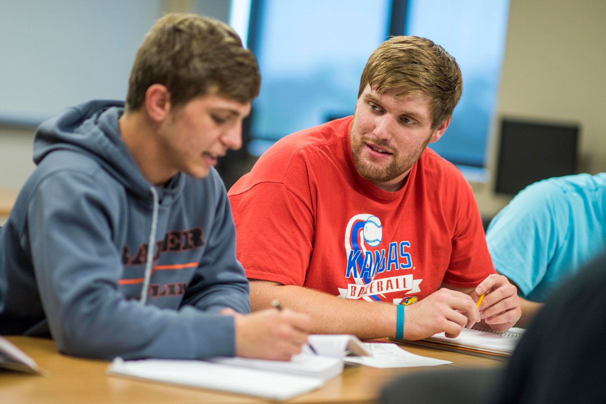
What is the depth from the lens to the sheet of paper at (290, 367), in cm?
242.8
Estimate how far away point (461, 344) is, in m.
2.79
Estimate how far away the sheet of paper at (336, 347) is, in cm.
253.7
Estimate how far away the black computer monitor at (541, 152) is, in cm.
569.7
